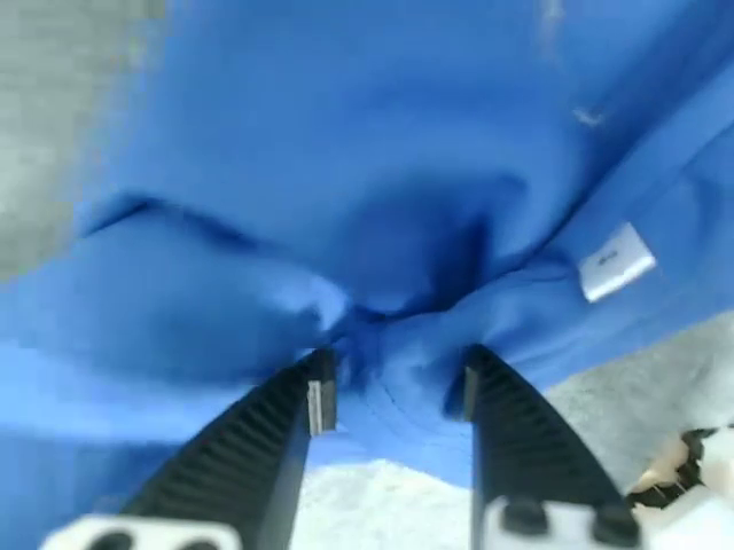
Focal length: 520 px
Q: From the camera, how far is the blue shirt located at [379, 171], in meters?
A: roughly 0.117m
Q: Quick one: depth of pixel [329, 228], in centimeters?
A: roughly 12.2cm
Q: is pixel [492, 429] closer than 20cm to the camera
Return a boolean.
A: true
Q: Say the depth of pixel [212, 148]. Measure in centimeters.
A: roughly 10.9cm
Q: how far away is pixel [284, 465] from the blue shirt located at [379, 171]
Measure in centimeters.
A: roughly 6.5cm
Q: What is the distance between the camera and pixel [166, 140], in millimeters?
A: roughly 107mm
